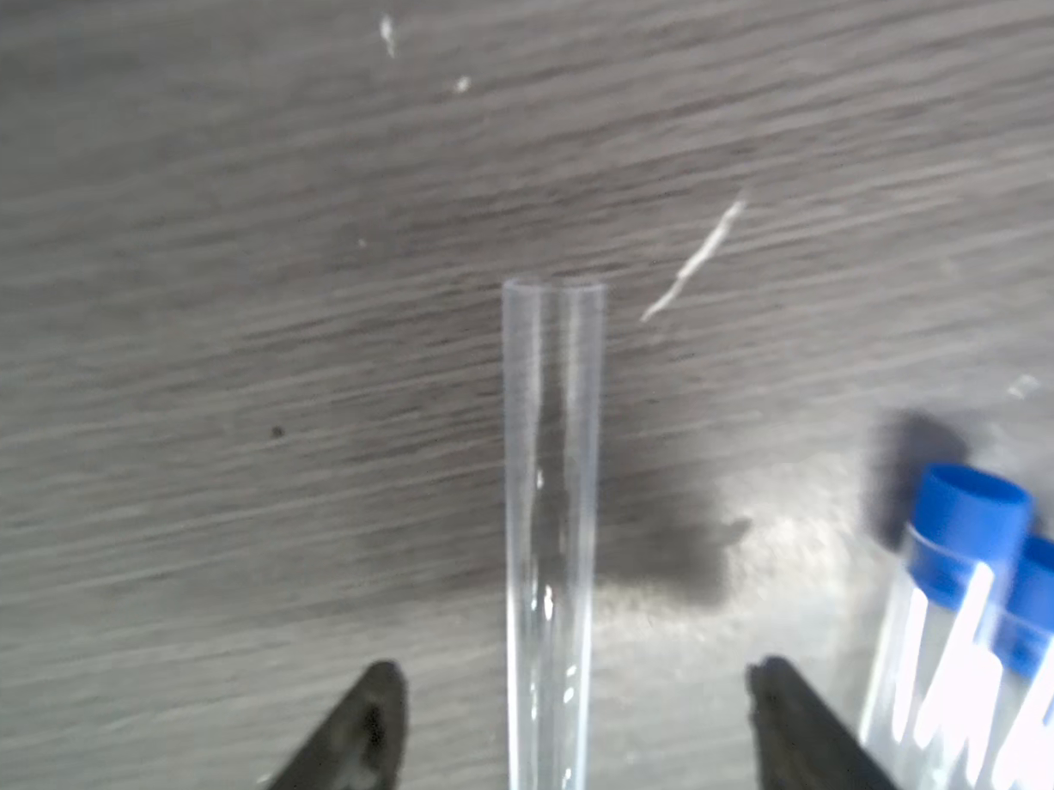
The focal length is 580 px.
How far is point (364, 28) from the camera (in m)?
0.084
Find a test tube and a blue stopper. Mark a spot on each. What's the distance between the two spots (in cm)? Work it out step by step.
Test tube: pixel (548, 313), depth ≈ 9.4 cm
Blue stopper: pixel (972, 513), depth ≈ 9.1 cm
Difference in the image plane ≈ 7.3 cm
Depth difference = 9.4 − 9.1 = 0.3 cm
Total distance = √(difference in the image plane² + depth difference²) = √(7.3² + 0.3²) = 7.3 cm
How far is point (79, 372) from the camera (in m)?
0.095
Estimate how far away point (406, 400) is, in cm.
9.7
